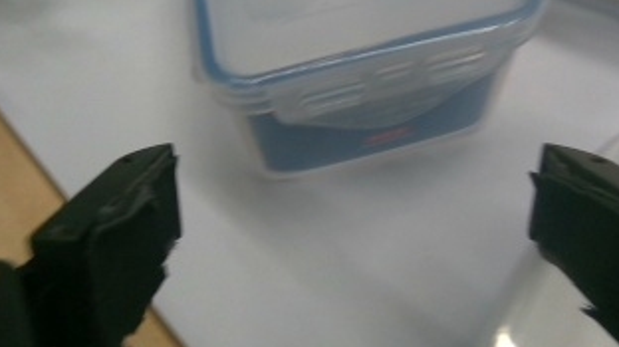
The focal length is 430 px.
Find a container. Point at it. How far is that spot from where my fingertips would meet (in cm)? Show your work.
Where the fingertips would meet: at (350, 165), depth ~ 11.2 cm
Container: at (366, 18), depth ~ 14.9 cm
Ahead = object depth - fingertip depth = 14.9 - 11.2 = 3.7 cm
Right of the fingertips ~ 0.8 cm
Down from the fingertips ~ -4.9 cm
Total distance = sqrt(ahead**2 + right**2 + down**2) = sqrt(3.7**2 + 0.8**2 + (-4.9)**2) = 6.2 cm
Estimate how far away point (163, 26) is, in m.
0.270
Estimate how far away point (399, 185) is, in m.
0.188
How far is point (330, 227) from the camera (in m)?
0.180
